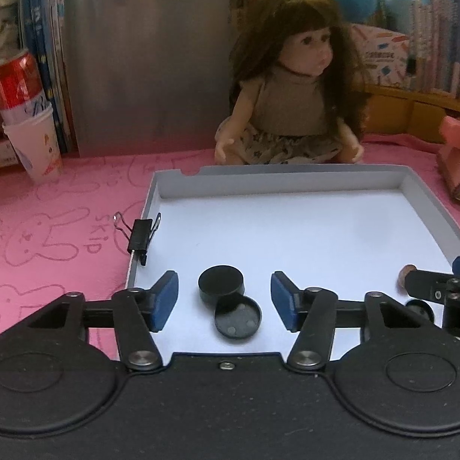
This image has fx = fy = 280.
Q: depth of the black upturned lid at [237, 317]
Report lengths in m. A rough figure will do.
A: The black upturned lid at [237, 317] sits about 0.19m away.
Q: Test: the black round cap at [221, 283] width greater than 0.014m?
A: yes
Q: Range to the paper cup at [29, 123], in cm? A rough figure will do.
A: The paper cup at [29, 123] sits about 27cm away.
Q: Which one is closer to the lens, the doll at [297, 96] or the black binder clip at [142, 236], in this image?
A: The black binder clip, I think.
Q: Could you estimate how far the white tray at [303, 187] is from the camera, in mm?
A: Roughly 300mm.
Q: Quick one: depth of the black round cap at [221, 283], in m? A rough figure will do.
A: It's about 0.20m away.
